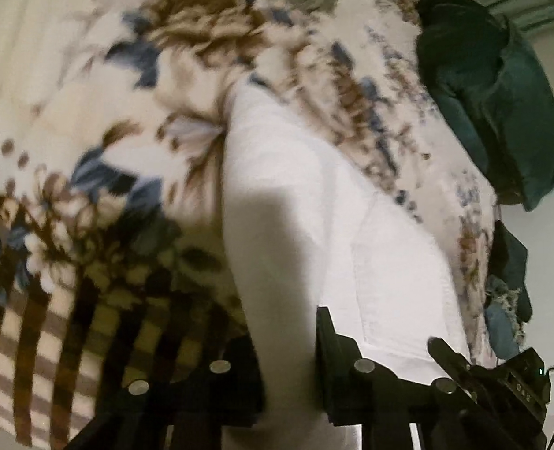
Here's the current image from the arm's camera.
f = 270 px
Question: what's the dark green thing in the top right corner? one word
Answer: pillow

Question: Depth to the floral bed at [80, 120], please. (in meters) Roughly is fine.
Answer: 0.14 m

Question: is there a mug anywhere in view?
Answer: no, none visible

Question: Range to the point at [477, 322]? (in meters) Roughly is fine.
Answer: 0.43 m

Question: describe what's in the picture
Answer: Black gripper fingers are at a piece of white fabric lying on a floral-print cover with a checked section at lower left, with dark green cushion-like items at the upper right.

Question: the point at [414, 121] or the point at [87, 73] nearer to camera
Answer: the point at [87, 73]

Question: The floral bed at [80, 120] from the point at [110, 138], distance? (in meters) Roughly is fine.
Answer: 0.03 m

